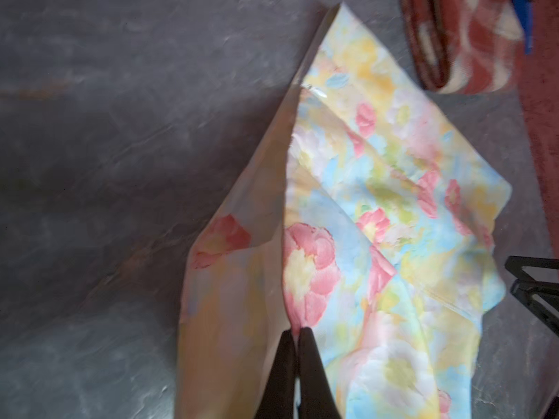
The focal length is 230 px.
[INFO] distance camera to point (80, 281): 13.6 cm.
[INFO] camera depth of point (447, 258): 24.1 cm.
[INFO] depth order point (94, 273) vs point (486, 74) - farther: Point (486, 74).
[INFO] point (313, 44) camera depth: 22.6 cm.
[INFO] depth difference (point (499, 362) farther than point (185, 188)): 15.1 cm.
